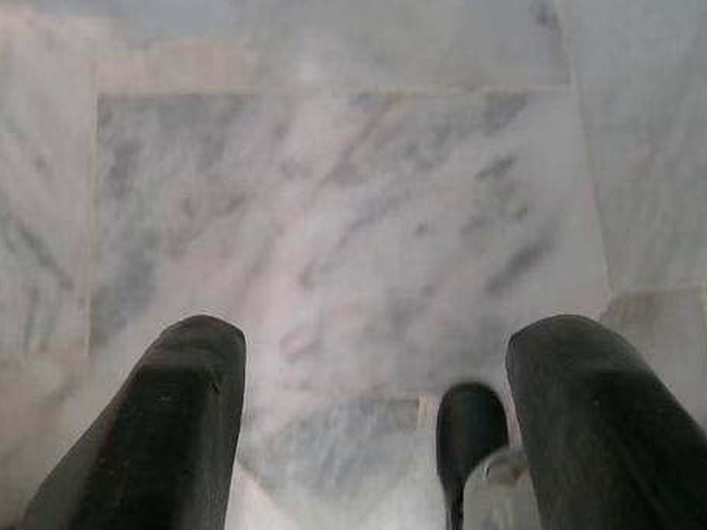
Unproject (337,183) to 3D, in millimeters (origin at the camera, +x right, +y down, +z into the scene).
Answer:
(-17, -83, 657)

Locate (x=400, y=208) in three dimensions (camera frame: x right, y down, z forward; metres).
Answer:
(0.048, -0.057, 0.650)

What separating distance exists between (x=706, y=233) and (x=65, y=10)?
2.317 ft

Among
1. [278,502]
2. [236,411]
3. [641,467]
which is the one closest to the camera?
[641,467]

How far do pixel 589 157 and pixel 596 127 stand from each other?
1.19 inches

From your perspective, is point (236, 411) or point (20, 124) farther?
point (20, 124)

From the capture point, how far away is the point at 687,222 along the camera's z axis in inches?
25.03

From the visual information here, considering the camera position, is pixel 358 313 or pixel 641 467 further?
pixel 358 313

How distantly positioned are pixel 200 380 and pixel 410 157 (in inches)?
23.47

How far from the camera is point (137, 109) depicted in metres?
0.677

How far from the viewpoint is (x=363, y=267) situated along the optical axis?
0.648 m

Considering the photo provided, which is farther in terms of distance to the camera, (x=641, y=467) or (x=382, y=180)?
(x=382, y=180)

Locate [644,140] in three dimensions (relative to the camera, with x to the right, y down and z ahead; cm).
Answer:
(28.9, -12.3, 64.4)

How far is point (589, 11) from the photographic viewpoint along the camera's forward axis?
2.154ft

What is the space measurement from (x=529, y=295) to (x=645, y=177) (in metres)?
0.164

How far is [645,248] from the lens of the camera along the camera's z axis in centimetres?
63.5

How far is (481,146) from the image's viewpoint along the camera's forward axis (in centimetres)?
65.0

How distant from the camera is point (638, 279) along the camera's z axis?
63.3cm

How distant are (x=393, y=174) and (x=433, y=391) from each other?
224mm

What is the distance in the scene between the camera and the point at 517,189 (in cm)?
64.5

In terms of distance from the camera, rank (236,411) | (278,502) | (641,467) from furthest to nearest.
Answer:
(278,502), (236,411), (641,467)

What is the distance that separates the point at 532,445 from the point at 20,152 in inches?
28.41

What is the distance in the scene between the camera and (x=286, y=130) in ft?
2.180
